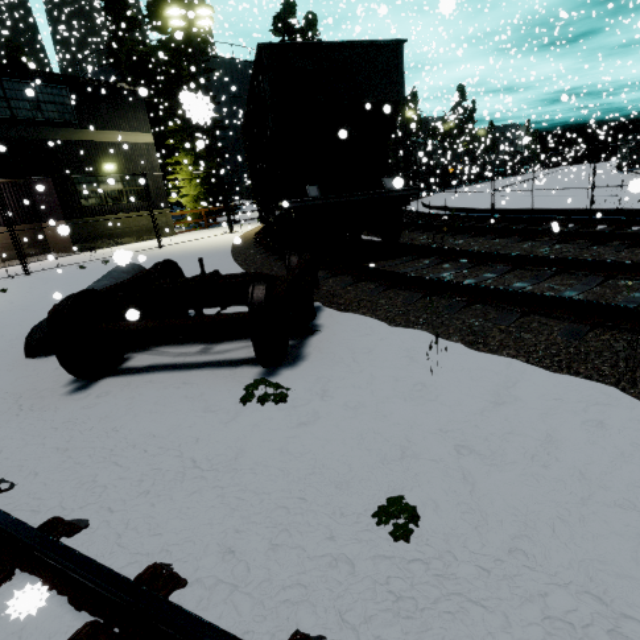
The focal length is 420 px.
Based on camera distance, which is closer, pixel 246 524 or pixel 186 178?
pixel 246 524

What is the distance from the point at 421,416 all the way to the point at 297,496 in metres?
1.21

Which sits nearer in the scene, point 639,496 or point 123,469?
point 639,496

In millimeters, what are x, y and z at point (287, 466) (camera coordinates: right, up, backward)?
(-218, -1016, -2892)

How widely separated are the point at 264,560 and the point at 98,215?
933 inches

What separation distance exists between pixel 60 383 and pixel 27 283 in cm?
1037

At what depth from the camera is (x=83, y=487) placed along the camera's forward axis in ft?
9.18

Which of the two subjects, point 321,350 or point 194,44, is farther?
point 194,44

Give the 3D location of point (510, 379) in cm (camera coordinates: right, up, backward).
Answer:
(170, -54, -362)

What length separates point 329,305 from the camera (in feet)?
22.3

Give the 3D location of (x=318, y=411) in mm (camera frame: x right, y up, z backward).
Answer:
(0, -781, -3559)

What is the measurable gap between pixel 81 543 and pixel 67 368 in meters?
2.79

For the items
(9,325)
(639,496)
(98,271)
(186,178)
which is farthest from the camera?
(186,178)

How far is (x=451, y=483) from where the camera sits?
247 cm

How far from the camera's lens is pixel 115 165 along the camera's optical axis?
75.3 feet

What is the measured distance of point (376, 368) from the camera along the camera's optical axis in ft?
13.9

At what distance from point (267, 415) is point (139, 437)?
104cm

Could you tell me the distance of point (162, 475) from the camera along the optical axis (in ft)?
9.55

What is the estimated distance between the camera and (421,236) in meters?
12.8

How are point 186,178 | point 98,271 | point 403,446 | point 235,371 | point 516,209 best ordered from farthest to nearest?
point 186,178 > point 516,209 > point 98,271 > point 235,371 > point 403,446

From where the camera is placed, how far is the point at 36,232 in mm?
21899

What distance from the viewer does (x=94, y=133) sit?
22.0 m

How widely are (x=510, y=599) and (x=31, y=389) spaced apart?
5150 mm
